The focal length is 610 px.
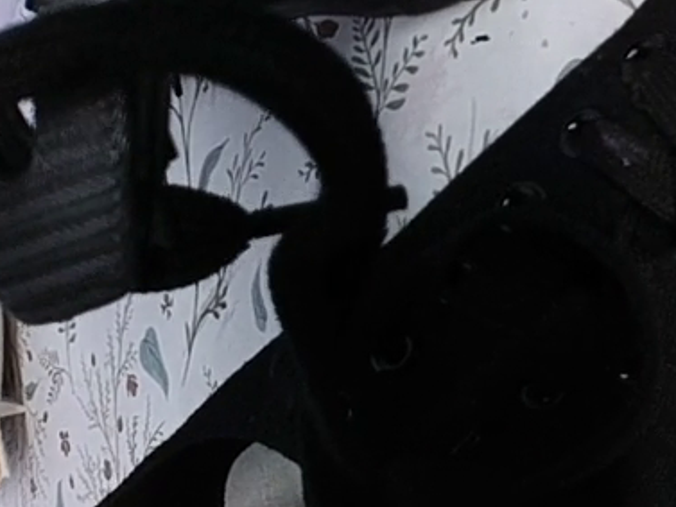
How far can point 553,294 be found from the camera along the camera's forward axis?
91 millimetres

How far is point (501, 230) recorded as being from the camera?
0.10 meters

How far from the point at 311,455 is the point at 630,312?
0.191 feet

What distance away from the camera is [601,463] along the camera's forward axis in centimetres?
9.2

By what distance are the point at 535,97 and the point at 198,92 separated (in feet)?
0.54

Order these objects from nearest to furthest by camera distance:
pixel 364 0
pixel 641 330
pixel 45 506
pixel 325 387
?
pixel 641 330, pixel 325 387, pixel 364 0, pixel 45 506

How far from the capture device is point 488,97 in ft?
0.52

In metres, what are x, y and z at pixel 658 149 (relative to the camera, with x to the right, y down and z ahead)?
(0.048, -0.015, 0.082)

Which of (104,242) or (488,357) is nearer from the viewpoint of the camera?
(104,242)

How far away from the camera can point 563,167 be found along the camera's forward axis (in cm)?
9.5

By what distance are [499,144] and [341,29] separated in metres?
0.11

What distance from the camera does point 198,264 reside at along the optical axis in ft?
0.21

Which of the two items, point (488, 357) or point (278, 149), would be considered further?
point (278, 149)

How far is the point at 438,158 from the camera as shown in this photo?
16.7cm

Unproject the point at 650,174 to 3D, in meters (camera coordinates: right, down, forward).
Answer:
(0.047, -0.011, 0.082)

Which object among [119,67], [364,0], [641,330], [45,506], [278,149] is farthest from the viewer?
[45,506]

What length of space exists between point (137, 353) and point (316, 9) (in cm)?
17.6

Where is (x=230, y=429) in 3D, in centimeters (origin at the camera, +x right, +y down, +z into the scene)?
(-2.3, 3.8, 12.6)

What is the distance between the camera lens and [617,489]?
9.2cm

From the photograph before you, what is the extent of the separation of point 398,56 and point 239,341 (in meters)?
0.12

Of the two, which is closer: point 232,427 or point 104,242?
point 104,242

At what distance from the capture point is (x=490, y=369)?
95 mm

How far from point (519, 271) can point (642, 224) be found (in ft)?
0.07
